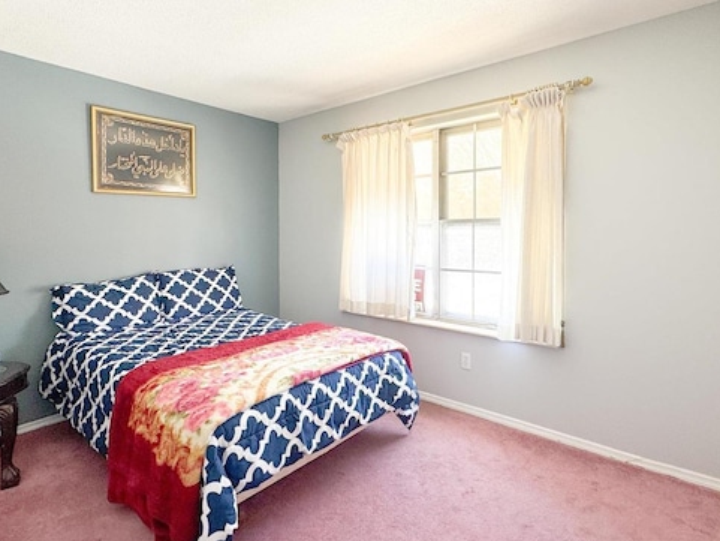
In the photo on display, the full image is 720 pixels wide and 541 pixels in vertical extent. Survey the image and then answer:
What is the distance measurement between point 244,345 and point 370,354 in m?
0.74

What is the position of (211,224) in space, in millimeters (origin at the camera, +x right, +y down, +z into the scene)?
(-1335, -429, 3729)

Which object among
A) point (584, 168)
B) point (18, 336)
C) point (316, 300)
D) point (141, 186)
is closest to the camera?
point (584, 168)

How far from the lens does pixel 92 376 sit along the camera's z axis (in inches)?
90.0

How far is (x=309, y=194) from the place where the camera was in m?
3.93

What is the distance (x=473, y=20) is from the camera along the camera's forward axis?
215 centimetres

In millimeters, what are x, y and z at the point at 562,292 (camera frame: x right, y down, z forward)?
(1223, 130, 2468)

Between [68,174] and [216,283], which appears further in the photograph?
[216,283]

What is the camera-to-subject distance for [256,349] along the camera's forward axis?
7.74 ft

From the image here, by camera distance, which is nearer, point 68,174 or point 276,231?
point 68,174

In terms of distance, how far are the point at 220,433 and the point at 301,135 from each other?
303 centimetres

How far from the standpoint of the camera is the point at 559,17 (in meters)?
2.09

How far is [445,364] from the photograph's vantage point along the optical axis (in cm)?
311

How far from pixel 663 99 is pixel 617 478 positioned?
6.57 ft

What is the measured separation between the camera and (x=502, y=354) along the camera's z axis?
110 inches

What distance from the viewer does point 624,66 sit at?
2183 millimetres

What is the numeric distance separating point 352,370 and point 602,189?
1.75 meters

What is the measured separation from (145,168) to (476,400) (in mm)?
3097

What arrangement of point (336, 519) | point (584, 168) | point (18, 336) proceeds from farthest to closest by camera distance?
point (18, 336) > point (584, 168) > point (336, 519)

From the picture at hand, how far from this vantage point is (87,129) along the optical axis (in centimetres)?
299

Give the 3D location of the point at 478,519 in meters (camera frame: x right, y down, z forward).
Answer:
(0.53, 1.11, 1.91)

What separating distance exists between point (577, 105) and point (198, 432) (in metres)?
2.59
